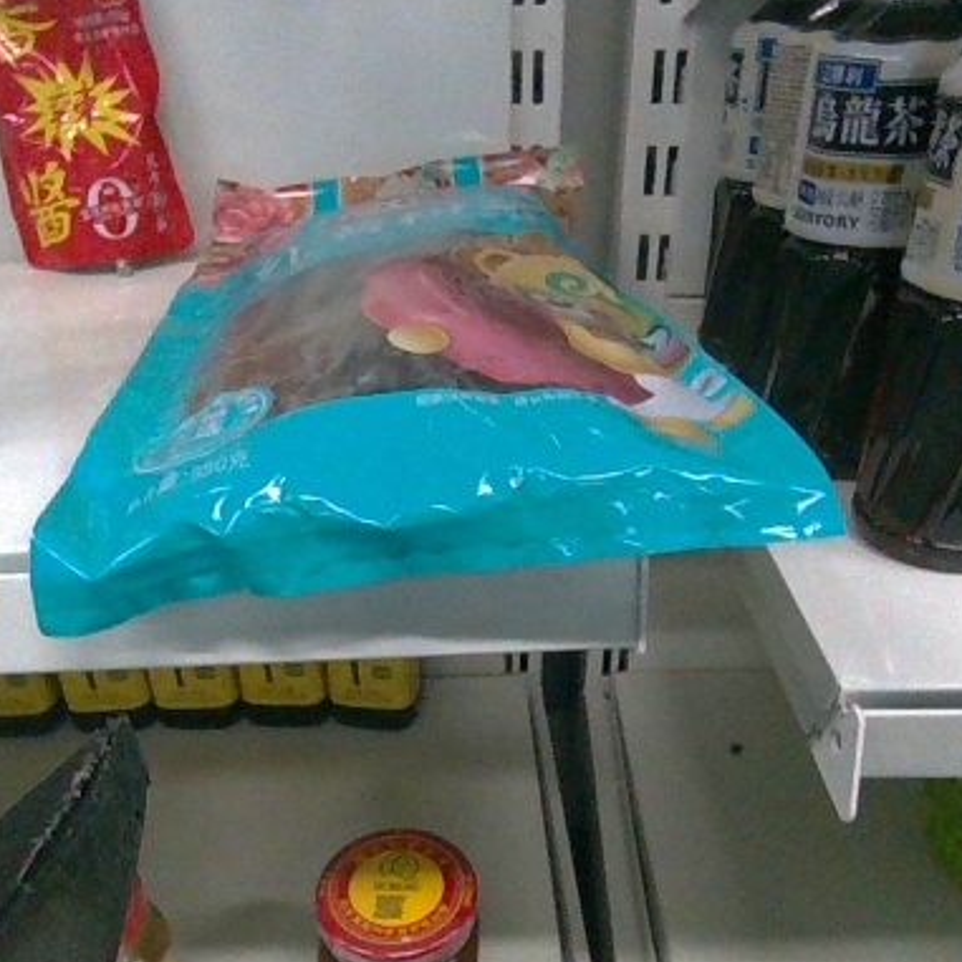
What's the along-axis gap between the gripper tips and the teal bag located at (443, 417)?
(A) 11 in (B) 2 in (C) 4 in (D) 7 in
(D)
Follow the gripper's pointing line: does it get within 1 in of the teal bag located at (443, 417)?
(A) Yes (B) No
(B)
